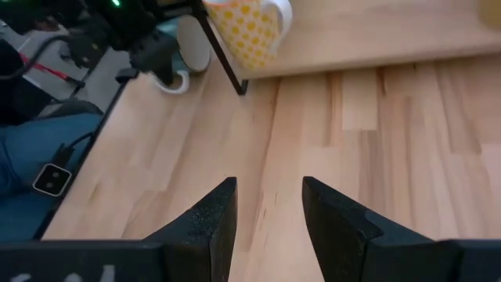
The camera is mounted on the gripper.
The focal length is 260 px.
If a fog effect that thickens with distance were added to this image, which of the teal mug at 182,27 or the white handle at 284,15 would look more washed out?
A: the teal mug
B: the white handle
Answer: A: the teal mug
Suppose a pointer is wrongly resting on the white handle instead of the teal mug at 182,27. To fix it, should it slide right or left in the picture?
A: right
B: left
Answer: B: left
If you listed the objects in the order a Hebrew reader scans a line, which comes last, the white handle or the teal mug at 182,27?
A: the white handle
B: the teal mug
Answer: B: the teal mug
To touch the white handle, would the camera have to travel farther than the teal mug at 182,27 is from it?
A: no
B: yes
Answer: A: no
